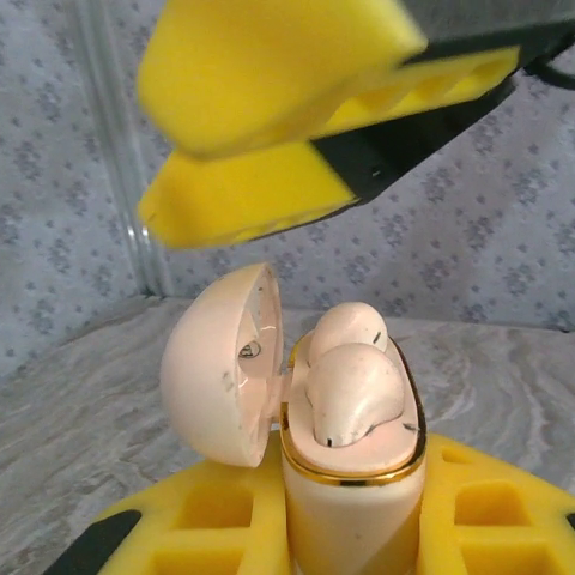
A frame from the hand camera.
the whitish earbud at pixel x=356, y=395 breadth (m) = 0.014
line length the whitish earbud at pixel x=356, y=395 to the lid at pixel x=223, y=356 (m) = 0.019
